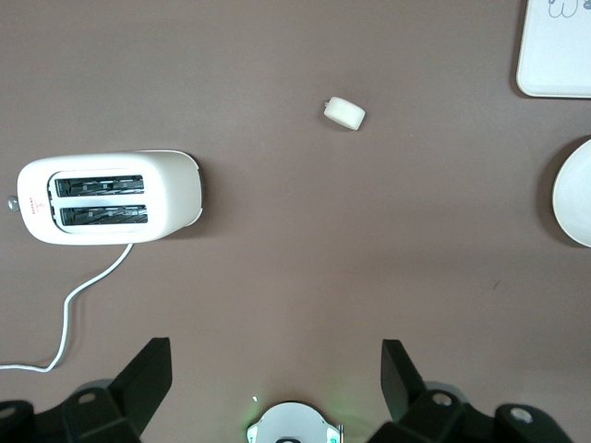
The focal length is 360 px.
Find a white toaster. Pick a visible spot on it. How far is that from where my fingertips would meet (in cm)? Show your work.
Where the fingertips would meet: at (275, 360), depth ≈ 16.4 cm
White toaster: at (111, 197), depth ≈ 50.9 cm
Forward = object depth - fingertip depth = 50.9 - 16.4 = 34.5 cm
Right of the fingertips ≈ -25.7 cm
Down from the fingertips ≈ -10.3 cm
Distance = √(forward² + right² + down²) = √(34.5² + (-25.7)² + (-10.3)²) = 44.2 cm
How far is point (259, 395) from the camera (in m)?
0.726
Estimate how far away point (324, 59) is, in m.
0.597
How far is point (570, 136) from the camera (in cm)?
60.0
